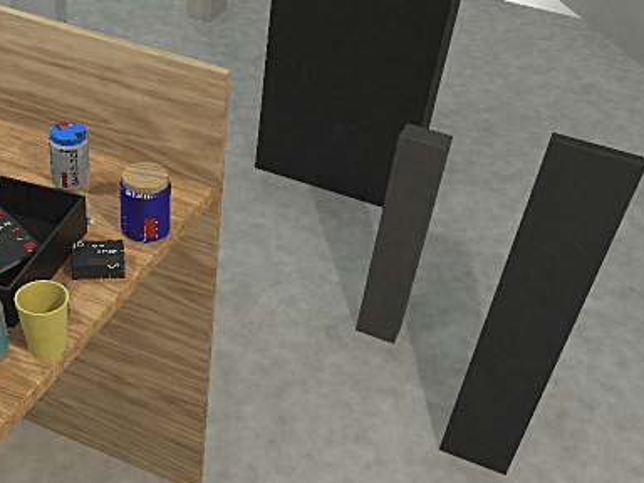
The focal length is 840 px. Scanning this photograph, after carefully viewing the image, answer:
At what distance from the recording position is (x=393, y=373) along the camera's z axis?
8.545ft

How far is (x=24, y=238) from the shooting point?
1.341 metres

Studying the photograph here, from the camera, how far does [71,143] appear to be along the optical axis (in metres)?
1.460

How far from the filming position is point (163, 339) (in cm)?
186.8

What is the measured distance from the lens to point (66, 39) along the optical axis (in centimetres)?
151.9

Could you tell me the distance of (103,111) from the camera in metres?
1.579
